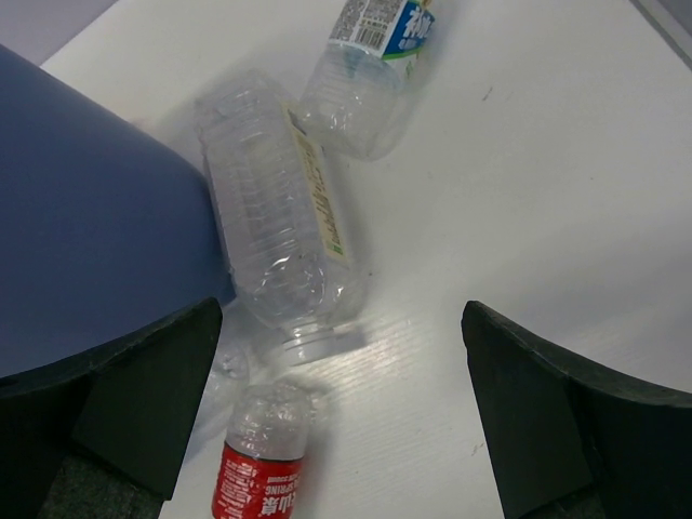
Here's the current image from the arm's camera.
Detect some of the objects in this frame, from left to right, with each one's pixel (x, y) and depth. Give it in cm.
1. clear plastic bottle: [228, 375]; 37.3 cm
2. clear plastic bottle: [265, 446]; 30.5 cm
3. clear plastic bottle: [288, 255]; 30.8 cm
4. clear plastic bottle: [351, 95]; 34.1 cm

